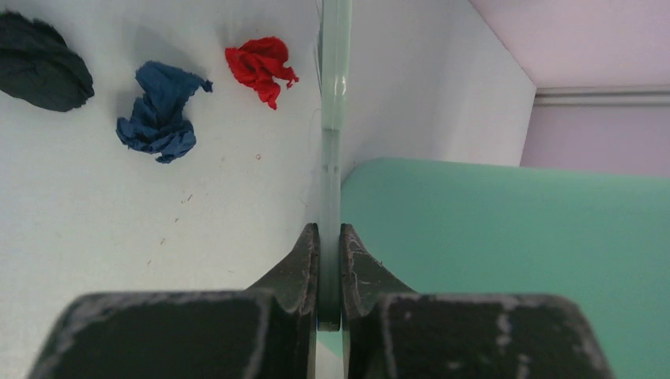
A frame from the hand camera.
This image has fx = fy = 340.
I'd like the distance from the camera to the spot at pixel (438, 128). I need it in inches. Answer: 16.6 inches
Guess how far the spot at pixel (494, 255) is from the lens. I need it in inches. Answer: 7.8 inches
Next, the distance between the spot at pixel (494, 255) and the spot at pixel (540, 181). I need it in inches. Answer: 2.1 inches
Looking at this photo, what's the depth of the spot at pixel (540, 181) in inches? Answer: 8.1 inches
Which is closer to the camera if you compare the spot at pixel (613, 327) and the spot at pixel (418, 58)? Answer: The spot at pixel (613, 327)
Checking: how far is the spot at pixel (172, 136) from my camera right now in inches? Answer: 7.4 inches
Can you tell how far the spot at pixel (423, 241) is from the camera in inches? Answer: 9.2 inches
